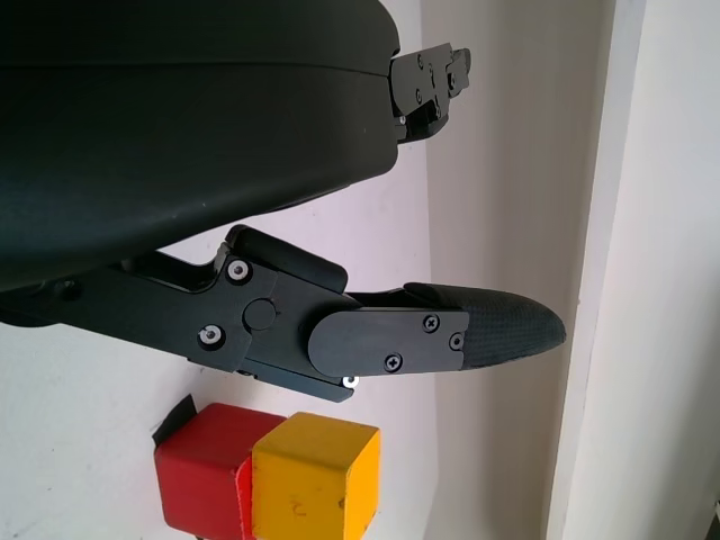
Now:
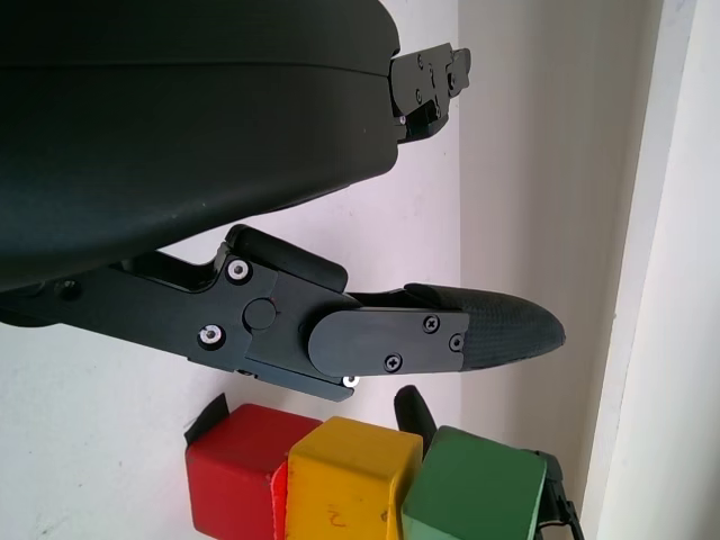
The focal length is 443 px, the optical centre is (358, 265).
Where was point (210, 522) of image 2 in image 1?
[181, 518]
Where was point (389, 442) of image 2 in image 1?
[348, 434]
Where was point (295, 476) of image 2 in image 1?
[259, 470]
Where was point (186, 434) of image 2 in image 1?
[154, 436]
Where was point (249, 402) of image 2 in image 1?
[216, 401]
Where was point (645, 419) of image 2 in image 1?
[609, 404]
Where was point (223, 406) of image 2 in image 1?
[190, 407]
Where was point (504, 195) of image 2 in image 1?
[470, 193]
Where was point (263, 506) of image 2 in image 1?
[229, 500]
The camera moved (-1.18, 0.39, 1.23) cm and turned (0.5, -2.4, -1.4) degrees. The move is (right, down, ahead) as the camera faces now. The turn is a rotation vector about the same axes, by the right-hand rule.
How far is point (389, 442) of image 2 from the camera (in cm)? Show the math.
In image 1: (348, 434)
Lens distortion: small
Without the rotation = (348, 434) rotated by (-0.5, 2.4, 1.4) degrees = (362, 438)
Shift in x = 362 - 389 = -27 px
Pixels from centre = 362 - 358 = 4 px
Depth = (focal length * move right - pixels from centre * move ahead) / shift = (443 * (-1.18) - 4 * 1.23) / (-27) = (-522.74 - 4.92) / (-27) = -527.66 / (-27) = 19.5 cm
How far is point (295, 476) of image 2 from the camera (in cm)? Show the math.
In image 1: (259, 470)
Lens distortion: small
Without the rotation = (259, 470) rotated by (-0.5, 2.4, 1.4) degrees = (273, 471)
Shift in x = 273 - 295 = -22 px
Pixels from centre = 273 - 358 = -85 px
Depth = (focal length * move right - pixels from centre * move ahead) / shift = (443 * (-1.18) - (-85) * 1.23) / (-22) = (-522.74 - (-104.55)) / (-22) = -418.19 / (-22) = 19.0 cm
